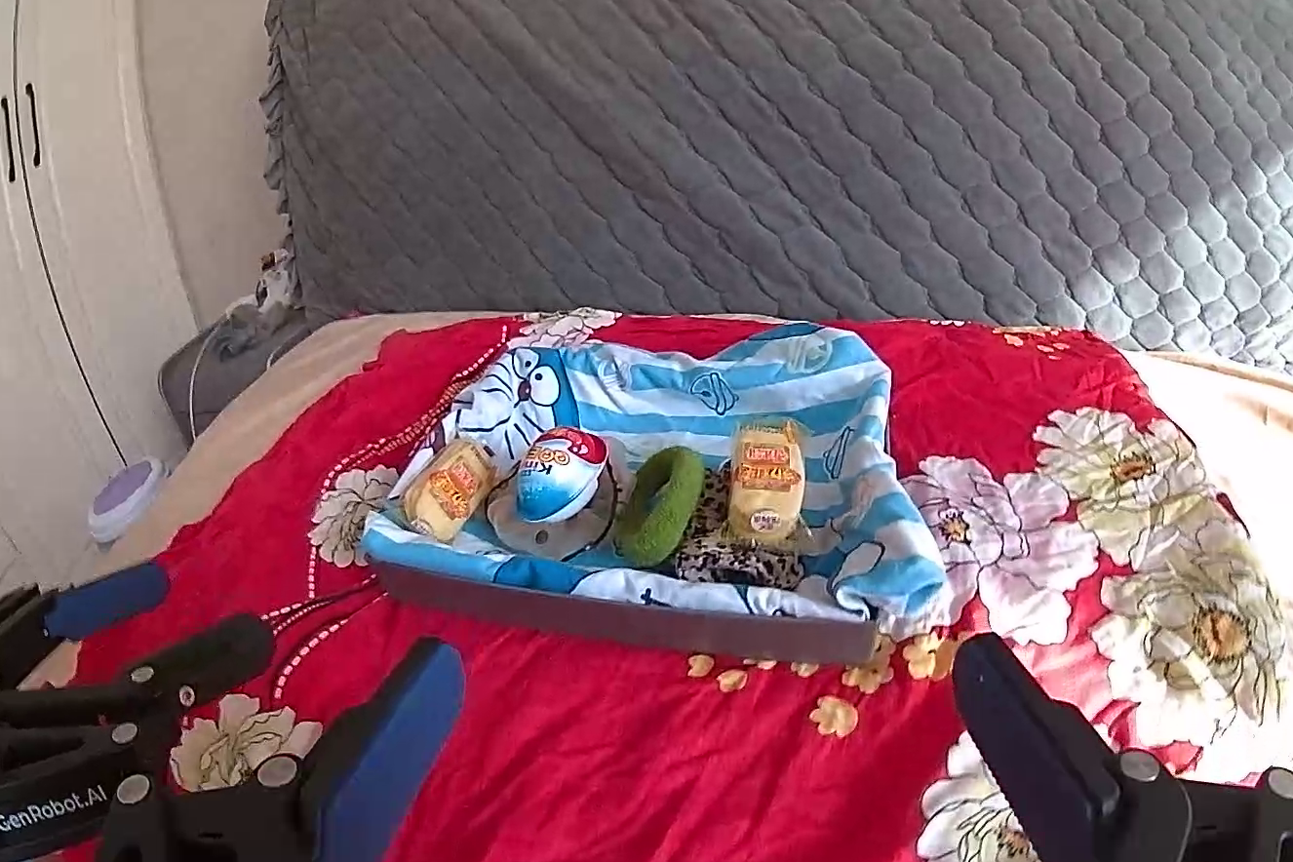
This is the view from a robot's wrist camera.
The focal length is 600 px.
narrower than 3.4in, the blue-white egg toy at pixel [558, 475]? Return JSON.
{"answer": true}
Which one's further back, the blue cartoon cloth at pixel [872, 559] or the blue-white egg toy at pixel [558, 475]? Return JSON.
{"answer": "blue-white egg toy"}
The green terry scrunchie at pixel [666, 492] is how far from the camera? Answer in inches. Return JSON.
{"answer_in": 12.7}
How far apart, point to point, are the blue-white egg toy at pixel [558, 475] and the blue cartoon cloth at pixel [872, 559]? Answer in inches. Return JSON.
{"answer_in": 7.0}
